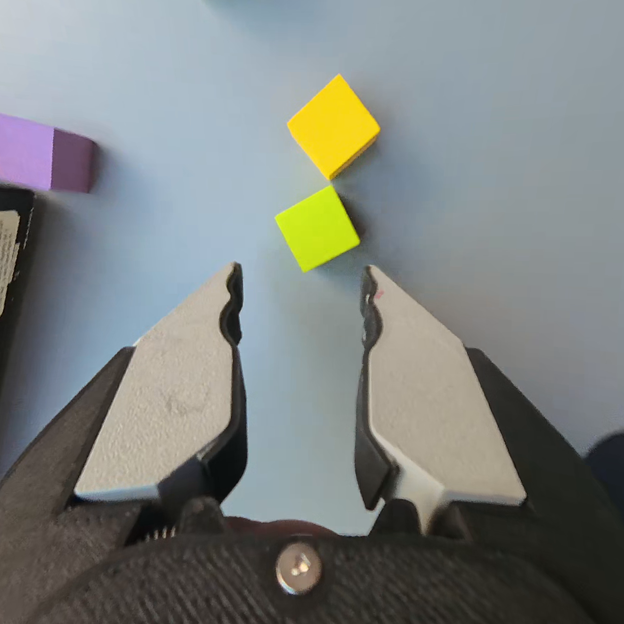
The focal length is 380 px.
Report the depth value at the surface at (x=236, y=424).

7.4cm

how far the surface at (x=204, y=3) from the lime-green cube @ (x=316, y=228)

10.5cm

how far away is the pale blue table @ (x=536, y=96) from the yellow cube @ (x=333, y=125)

8.7cm

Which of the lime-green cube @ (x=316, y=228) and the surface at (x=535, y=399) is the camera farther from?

The surface at (x=535, y=399)

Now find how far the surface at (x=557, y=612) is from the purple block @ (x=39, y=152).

19.7cm

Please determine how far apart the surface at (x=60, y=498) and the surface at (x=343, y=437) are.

15.4cm

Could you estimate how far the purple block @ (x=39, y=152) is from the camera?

14.6cm

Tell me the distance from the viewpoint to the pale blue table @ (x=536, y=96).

15.5cm

